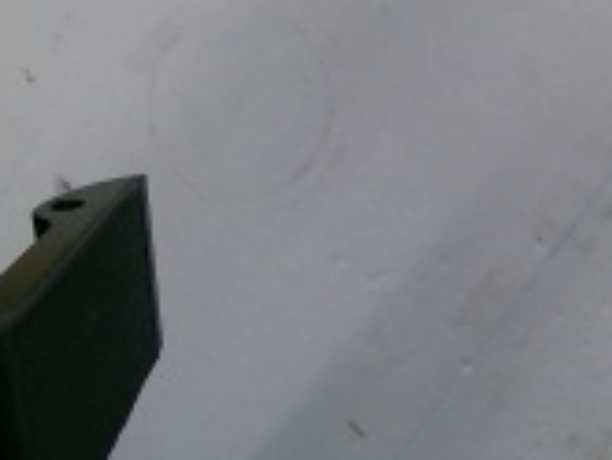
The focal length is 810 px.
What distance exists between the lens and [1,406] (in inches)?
2.88

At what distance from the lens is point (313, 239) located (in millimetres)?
202

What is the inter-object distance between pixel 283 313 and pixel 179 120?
2.26 inches

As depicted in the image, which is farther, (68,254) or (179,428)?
(179,428)

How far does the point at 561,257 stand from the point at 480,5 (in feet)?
0.21

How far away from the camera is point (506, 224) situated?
0.619 ft

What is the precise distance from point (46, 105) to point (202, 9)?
51 mm

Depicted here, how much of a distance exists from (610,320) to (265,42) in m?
0.11

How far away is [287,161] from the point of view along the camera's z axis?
20.4 centimetres

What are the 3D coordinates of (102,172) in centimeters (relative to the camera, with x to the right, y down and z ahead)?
(-5.4, -1.6, 21.9)

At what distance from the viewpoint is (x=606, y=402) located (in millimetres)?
182

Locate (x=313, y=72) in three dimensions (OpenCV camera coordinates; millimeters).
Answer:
(2, -40, 203)

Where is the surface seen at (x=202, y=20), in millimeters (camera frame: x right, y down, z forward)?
(-27, -55, 211)

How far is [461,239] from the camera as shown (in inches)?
7.55

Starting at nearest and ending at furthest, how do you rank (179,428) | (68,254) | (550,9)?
1. (68,254)
2. (550,9)
3. (179,428)

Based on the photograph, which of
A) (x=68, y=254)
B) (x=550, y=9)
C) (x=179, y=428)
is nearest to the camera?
(x=68, y=254)

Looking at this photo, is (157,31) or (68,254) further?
(157,31)

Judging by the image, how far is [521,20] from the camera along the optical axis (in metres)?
0.19

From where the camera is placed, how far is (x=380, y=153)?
0.648ft

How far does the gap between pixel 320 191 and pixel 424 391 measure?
5.5 centimetres

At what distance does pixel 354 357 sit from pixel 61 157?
0.315 feet

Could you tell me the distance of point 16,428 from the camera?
7.5 cm
